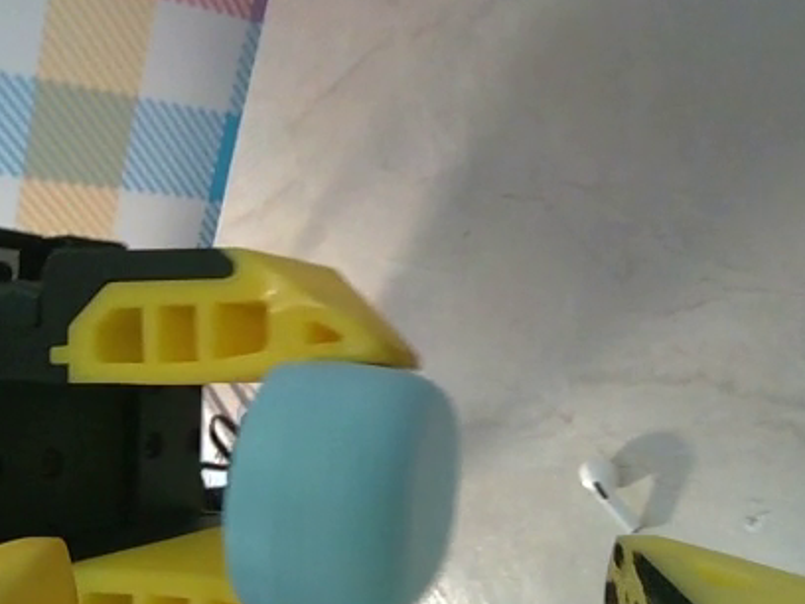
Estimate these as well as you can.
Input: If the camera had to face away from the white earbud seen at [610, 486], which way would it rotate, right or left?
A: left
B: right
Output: A
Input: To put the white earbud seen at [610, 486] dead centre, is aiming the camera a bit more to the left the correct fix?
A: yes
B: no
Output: B
